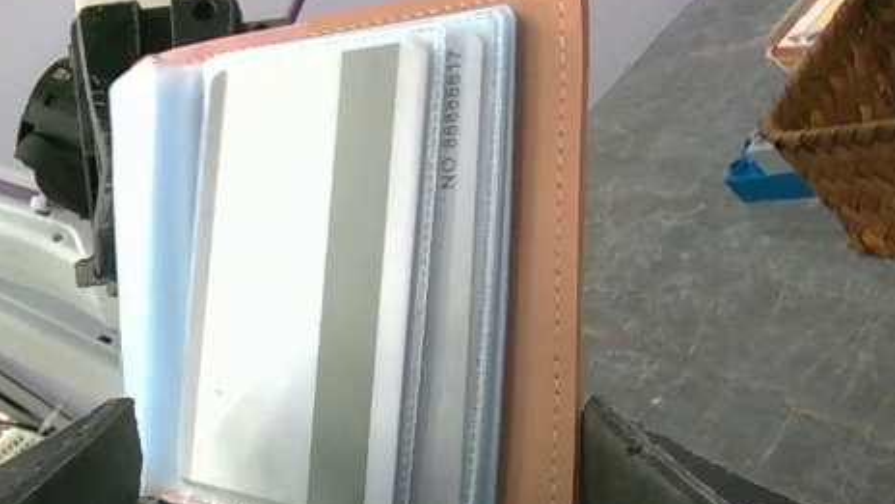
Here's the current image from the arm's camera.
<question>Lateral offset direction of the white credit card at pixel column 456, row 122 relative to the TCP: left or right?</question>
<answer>right</answer>
